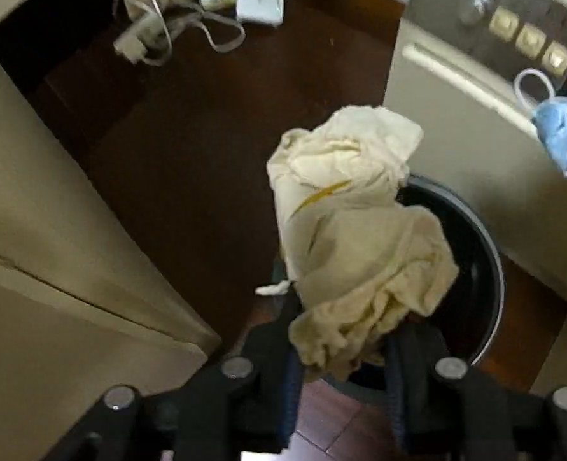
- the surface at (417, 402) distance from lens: 0.072 m.
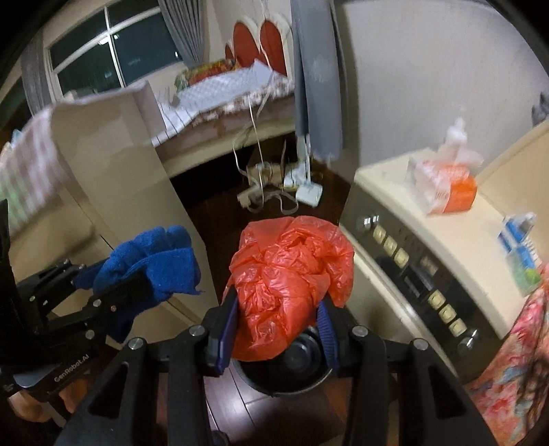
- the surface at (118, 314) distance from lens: 0.112 m.
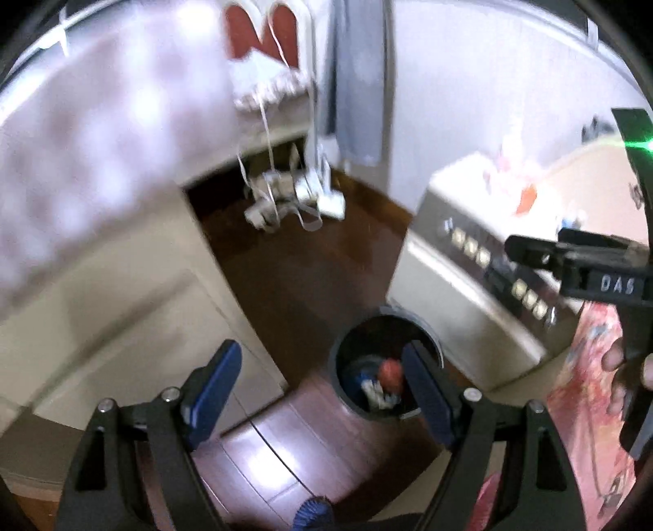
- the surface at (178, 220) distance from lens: 0.150 m.
